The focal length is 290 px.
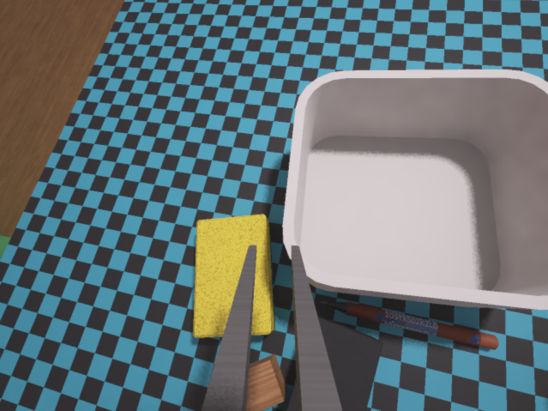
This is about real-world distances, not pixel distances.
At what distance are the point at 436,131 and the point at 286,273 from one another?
0.179 meters

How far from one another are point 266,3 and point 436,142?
0.259m

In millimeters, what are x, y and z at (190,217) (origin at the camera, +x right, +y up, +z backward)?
(-79, -12, -274)

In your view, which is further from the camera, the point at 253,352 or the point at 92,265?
the point at 92,265

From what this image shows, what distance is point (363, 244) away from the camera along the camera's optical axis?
0.242 m

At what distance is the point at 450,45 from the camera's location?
0.966 feet

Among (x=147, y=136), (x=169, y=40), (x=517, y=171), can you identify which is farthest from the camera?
(x=169, y=40)

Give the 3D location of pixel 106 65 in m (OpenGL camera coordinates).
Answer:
(-0.204, 0.170, -0.353)

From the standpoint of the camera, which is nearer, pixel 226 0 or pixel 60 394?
pixel 60 394

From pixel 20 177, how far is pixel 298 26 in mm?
1404

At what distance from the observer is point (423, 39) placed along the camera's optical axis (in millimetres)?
301

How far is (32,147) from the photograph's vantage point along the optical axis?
125.4 cm

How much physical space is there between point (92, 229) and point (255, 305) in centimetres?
18.6

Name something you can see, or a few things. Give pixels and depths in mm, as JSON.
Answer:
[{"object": "block", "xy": [265, 384], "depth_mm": 199}, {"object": "bin", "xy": [423, 186], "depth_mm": 250}, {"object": "box", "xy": [347, 365], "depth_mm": 190}, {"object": "sponge", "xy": [225, 269], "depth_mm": 228}, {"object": "pen", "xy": [416, 324], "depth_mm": 212}]

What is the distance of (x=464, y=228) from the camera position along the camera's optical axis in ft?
0.771

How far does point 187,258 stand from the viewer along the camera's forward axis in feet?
0.860

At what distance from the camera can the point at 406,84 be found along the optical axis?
0.204 meters

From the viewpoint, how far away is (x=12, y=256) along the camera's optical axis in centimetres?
28.8
